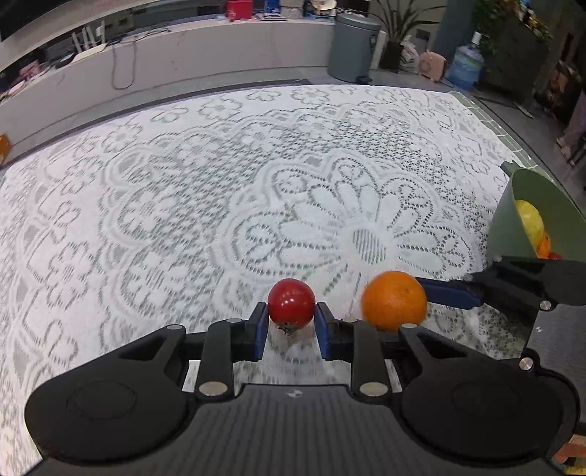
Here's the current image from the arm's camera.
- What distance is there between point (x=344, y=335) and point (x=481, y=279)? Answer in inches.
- approx. 4.2 in
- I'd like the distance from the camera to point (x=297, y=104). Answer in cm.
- approx. 35.8 cm
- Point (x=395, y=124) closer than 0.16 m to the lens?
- nope
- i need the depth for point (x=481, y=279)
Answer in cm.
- approx. 14.4 cm
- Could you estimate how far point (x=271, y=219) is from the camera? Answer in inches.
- approx. 9.4 in
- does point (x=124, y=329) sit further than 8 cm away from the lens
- yep
